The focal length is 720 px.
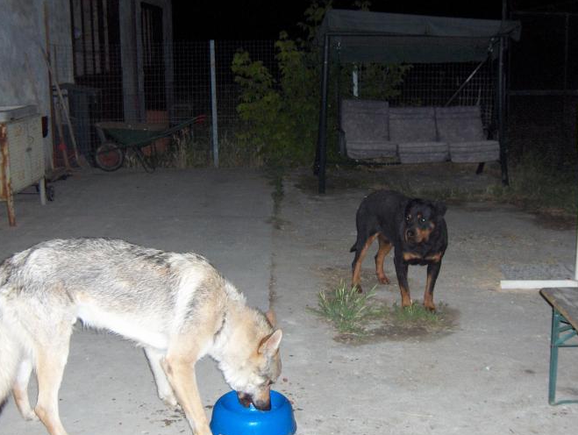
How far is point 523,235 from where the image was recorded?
300 inches

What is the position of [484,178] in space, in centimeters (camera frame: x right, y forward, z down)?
(302, 1101, -60)

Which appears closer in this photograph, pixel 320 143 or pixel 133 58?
pixel 320 143

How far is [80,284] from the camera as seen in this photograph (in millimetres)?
3464

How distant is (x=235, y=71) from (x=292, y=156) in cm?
179

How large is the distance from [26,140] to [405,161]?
16.0 feet

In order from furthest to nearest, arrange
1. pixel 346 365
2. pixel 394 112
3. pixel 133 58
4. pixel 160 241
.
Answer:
pixel 133 58 > pixel 394 112 > pixel 160 241 > pixel 346 365

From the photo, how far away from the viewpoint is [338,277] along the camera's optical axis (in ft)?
20.6

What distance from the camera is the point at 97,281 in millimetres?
3498

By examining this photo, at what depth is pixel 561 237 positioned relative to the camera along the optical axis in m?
7.56

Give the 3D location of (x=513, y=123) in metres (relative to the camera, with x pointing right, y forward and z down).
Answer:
(3.96, 12.53, -1.66)

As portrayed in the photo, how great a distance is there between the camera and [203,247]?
7079 mm

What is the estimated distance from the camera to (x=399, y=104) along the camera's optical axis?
13095 millimetres

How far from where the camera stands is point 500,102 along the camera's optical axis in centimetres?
1017

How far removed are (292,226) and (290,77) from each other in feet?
15.7

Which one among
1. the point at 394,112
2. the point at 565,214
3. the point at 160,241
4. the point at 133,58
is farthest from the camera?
the point at 133,58

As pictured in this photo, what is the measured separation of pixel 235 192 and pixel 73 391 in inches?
232

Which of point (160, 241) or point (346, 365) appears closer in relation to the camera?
point (346, 365)

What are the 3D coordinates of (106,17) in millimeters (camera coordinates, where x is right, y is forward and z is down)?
(-3590, 14189, -3946)

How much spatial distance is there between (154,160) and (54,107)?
1.80m

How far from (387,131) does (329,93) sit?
179 cm

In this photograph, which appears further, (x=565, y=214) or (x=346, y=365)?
(x=565, y=214)

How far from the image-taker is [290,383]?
168 inches
